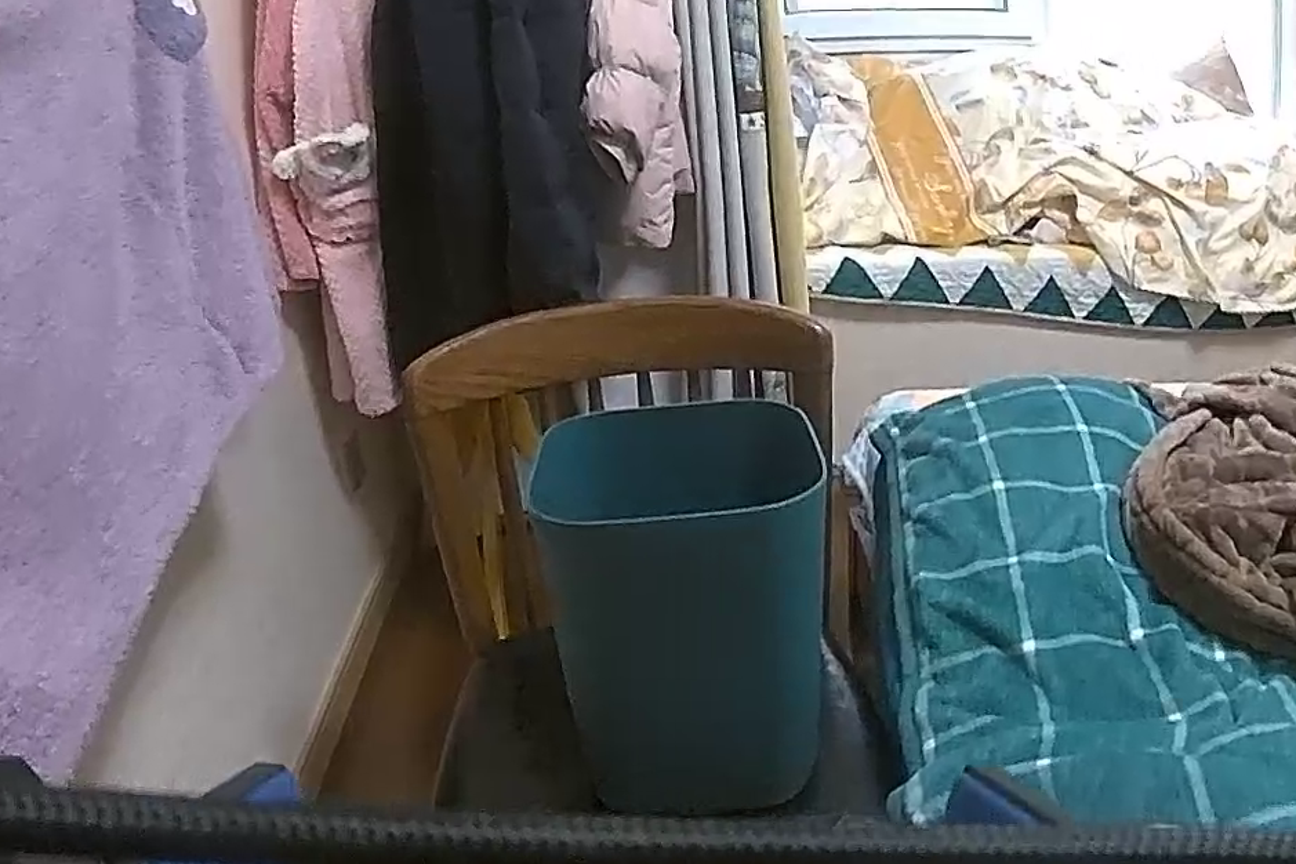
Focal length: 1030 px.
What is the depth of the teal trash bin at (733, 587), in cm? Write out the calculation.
Real span ≈ 20.1 cm
Edges: (553, 620), (822, 598)
Apparent span = sqrt((822 - 553)^2 + (620 - 598)^2) = 270 px
Distance = focal length * real span / apparent span = 1030 * 20.1 / 270 = 76.7 cm
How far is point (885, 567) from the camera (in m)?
1.008
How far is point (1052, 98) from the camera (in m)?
1.997
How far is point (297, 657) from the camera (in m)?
1.571
